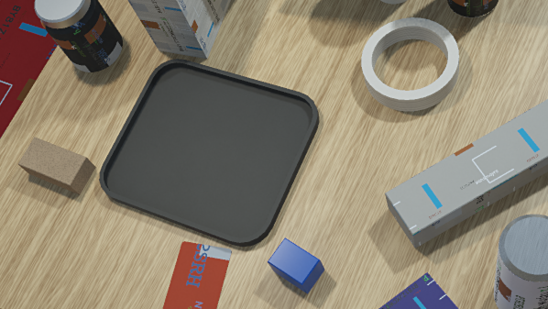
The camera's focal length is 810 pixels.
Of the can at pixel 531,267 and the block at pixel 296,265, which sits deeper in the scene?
The block is deeper.
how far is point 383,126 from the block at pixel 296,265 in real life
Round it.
Roughly 18 cm.
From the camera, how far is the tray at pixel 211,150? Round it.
Maybe 85 cm.
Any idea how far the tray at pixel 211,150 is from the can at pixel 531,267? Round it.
~37 cm
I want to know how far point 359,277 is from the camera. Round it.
The depth is 76 cm.
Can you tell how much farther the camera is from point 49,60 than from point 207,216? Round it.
That's about 14 cm.
